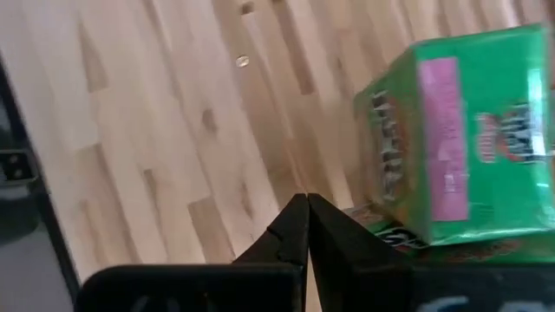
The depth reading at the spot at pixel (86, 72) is 39.2 cm.
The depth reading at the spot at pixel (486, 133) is 9.0 cm.
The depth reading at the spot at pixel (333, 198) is 21.7 cm.
